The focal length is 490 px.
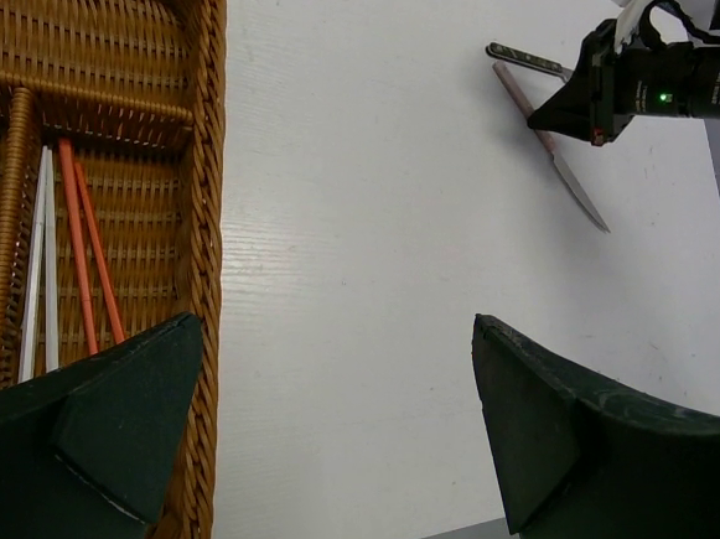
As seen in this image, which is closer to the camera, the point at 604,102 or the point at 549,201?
the point at 604,102

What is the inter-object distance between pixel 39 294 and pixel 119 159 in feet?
0.326

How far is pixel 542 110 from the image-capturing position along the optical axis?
51.5cm

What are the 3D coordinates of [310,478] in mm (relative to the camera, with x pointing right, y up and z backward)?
(-36, -150, -347)

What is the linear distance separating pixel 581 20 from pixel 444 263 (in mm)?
428

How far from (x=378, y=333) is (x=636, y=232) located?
40.0 centimetres

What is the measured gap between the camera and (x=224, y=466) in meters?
0.320

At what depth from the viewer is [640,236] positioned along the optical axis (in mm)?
607

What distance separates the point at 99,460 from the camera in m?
0.091

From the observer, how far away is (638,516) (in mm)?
64

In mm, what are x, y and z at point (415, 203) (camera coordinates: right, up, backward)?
(50, 59, -440)

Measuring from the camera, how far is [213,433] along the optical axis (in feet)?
0.863

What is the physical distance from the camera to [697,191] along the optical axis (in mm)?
698

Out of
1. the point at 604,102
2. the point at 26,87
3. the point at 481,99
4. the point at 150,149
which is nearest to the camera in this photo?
the point at 26,87

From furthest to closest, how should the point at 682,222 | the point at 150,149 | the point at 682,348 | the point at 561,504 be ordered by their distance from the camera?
the point at 682,222 > the point at 682,348 > the point at 150,149 > the point at 561,504

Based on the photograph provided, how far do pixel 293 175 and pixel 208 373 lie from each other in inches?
7.06

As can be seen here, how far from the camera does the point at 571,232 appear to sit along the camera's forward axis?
21.32 inches

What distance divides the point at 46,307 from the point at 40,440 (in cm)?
24.1

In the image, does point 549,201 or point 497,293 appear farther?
point 549,201

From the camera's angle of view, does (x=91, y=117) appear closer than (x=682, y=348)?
Yes

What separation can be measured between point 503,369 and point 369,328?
277 millimetres

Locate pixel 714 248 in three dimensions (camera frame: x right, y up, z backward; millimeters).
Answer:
(505, 30, -694)

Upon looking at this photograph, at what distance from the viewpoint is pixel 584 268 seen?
54.2cm
